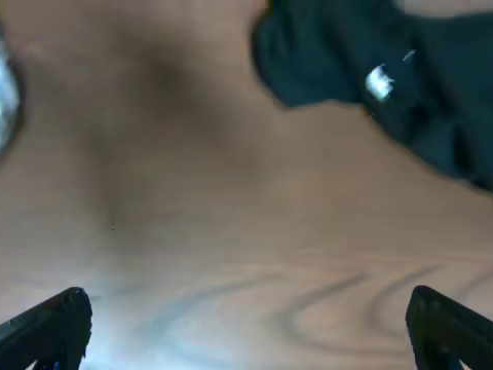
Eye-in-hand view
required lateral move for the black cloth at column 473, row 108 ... right
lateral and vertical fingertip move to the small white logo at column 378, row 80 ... 13 centimeters right, 2 centimeters up
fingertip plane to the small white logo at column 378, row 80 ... 27 centimeters
